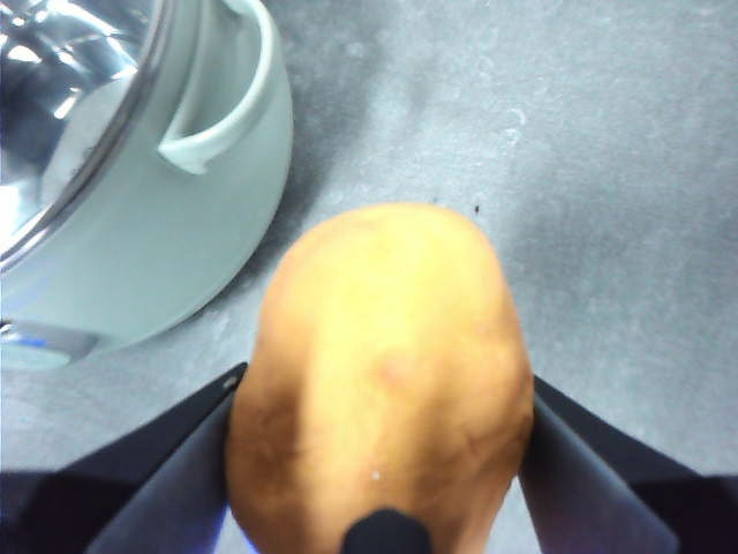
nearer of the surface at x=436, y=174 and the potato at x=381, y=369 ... The potato at x=381, y=369
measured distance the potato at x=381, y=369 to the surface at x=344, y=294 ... 1.5 cm
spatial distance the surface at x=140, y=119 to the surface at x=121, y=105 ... 0.7 cm
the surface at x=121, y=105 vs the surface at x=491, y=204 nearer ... The surface at x=121, y=105
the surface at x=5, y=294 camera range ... 19.6 cm
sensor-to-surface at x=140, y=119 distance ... 18.8 cm
